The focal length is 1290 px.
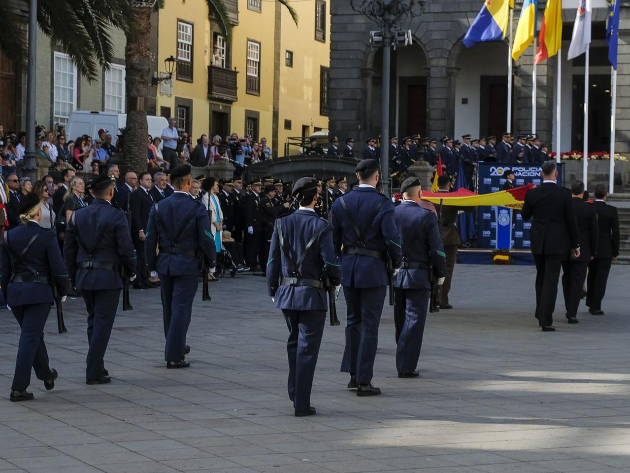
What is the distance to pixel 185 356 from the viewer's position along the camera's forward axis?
486 inches

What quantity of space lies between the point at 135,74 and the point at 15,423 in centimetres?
1676

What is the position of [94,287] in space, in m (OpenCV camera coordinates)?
(-1.83, 0.42, 10.78)

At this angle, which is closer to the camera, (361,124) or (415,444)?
(415,444)

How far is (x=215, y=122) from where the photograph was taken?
1917 inches

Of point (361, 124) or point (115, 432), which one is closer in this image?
point (115, 432)

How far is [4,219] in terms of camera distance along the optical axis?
17.3 m

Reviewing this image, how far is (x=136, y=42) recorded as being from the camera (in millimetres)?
24795

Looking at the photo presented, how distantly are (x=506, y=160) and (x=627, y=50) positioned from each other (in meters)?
7.22

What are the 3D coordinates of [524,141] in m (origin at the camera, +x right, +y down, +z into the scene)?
(5.25, -2.37, 32.17)

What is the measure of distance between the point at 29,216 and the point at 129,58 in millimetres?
15247

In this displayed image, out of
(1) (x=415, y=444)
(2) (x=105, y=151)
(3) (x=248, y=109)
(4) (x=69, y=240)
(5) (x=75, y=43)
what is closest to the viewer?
(1) (x=415, y=444)

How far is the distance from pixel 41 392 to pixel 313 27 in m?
47.9

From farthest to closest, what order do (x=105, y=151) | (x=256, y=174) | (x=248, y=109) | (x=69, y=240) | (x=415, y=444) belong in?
1. (x=248, y=109)
2. (x=256, y=174)
3. (x=105, y=151)
4. (x=69, y=240)
5. (x=415, y=444)

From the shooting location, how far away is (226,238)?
2159 centimetres

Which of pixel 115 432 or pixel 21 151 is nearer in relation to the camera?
pixel 115 432

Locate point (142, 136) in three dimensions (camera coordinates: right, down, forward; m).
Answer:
(-3.48, -2.02, 26.08)

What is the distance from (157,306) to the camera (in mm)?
17180

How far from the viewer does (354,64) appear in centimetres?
3954

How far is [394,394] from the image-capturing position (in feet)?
34.0

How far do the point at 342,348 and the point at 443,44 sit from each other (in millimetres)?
26456

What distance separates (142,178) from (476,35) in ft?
42.0

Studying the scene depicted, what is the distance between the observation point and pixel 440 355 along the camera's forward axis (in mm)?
12639
